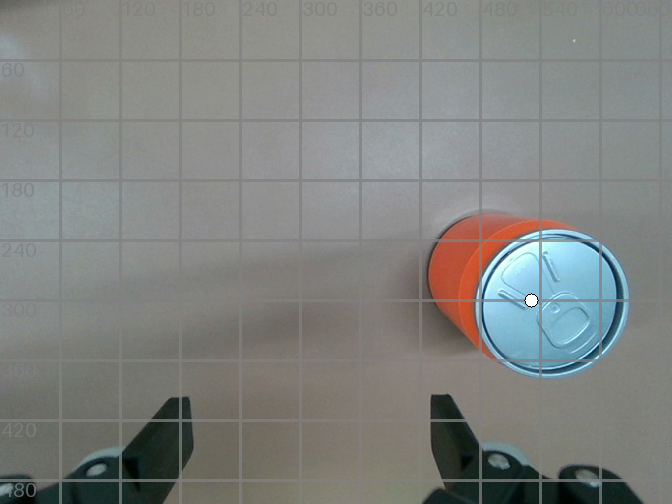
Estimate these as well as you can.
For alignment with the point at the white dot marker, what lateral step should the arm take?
Probably 0.220 m right.

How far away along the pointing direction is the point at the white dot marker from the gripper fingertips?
Something like 0.267 m.

